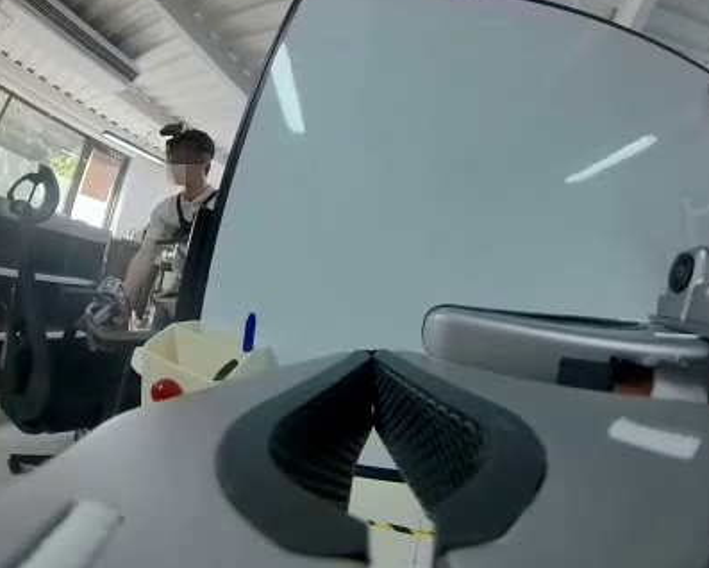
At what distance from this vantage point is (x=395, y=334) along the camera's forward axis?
0.334 m

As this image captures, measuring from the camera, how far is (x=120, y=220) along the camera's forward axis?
3.715 meters

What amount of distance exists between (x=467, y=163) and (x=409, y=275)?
0.175 m

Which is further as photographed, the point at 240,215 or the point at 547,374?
the point at 240,215

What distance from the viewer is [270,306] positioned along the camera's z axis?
36.2cm

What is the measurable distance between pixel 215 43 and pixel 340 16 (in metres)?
2.375

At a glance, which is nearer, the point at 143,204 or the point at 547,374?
the point at 547,374

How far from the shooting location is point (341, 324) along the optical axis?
1.135 ft

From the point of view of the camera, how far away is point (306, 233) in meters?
0.358

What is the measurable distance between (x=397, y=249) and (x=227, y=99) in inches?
136.66

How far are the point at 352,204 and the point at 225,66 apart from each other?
8.896ft

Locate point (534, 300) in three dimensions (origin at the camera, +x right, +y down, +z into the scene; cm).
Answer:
(22.6, 2.9, 30.6)

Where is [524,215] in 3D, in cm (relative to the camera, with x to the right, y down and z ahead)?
(22.5, -8.4, 31.1)

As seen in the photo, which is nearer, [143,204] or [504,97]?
[504,97]

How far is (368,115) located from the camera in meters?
0.350

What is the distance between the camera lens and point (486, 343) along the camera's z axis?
0.089m

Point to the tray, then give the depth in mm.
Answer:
(195, 354), 323 mm

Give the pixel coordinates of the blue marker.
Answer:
(249, 333)

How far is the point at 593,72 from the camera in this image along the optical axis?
288 mm
